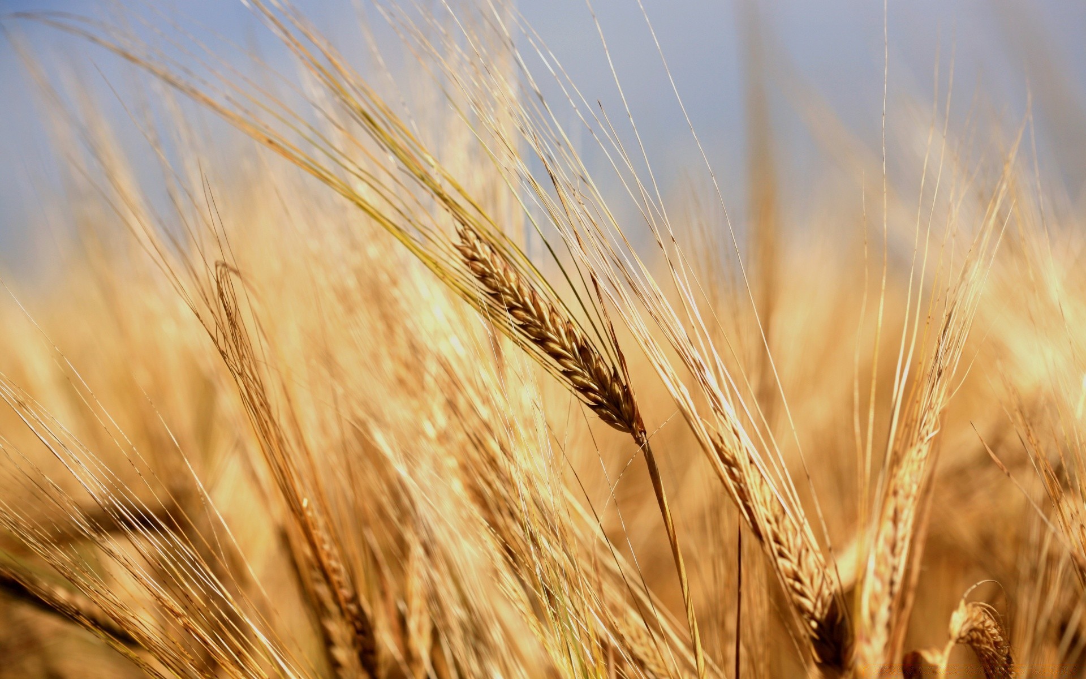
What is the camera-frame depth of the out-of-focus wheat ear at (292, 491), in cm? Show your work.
Edges: (214, 269), (371, 678)
Actual span parallel to the image plane ~ 11.5 cm
Apparent span = sqrt((371 - 214)**2 + (678 - 269)**2) = 438 px
Focal length ~ 2140 px
Depth = focal length * actual span / apparent span = 2140 * 11.5 / 438 = 56.2 cm
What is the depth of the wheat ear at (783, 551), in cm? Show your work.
Edges: (720, 433), (840, 674)
Actual span parallel to the image plane ~ 6.3 cm
Apparent span = sqrt((840 - 720)**2 + (674 - 433)**2) = 269 px
Depth = focal length * actual span / apparent span = 2140 * 6.3 / 269 = 50.1 cm
